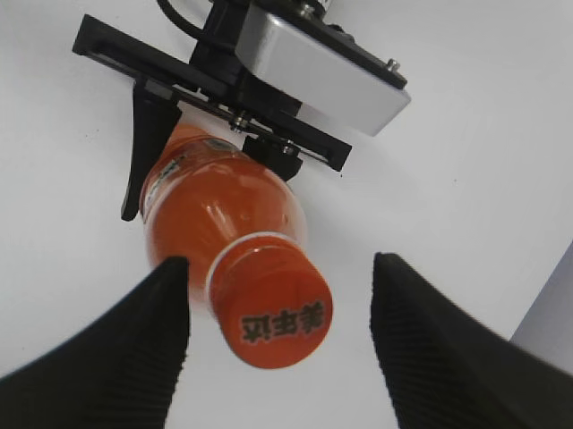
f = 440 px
### gripper to the cap located at (x=278, y=323) move?? left right up down fwd back
Go 0.2 cm to the left, 0.0 cm down and 1.4 cm back.

